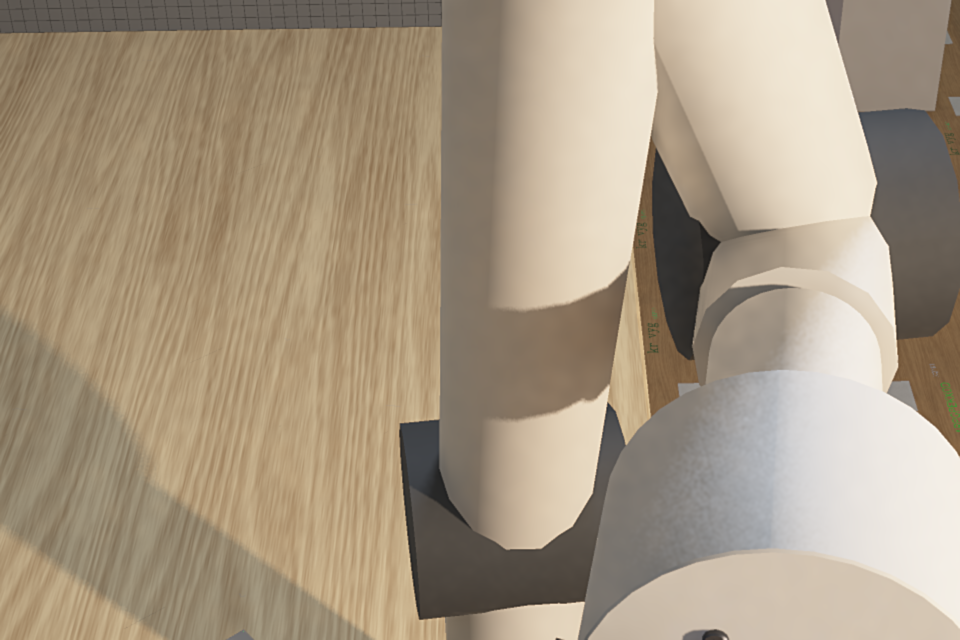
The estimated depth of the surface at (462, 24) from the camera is 14.4 inches.
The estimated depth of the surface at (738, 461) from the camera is 12.7 inches.
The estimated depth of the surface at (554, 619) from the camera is 22.8 inches.
